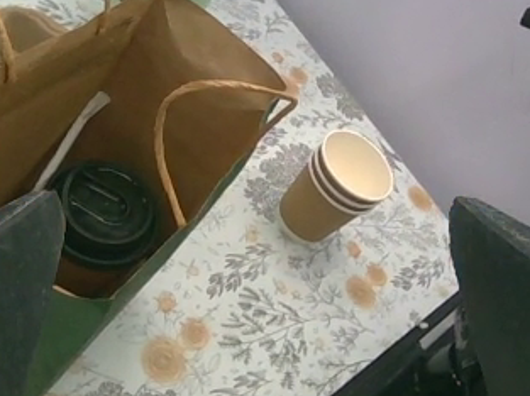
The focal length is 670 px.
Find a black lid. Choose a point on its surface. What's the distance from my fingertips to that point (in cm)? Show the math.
Where the fingertips would meet: at (253, 210), depth ≈ 14.9 cm
Black lid: at (109, 207), depth ≈ 47.8 cm
Ahead = object depth - fingertip depth = 47.8 - 14.9 = 32.9 cm
Right of the fingertips ≈ -10.7 cm
Down from the fingertips ≈ 3.8 cm
Distance = √(ahead² + right² + down²) = √(32.9² + (-10.7)² + 3.8²) = 34.8 cm
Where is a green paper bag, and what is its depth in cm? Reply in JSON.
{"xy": [195, 97], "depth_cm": 46.2}
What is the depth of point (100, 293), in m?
0.498
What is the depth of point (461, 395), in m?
0.644
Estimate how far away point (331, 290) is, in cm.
71.9
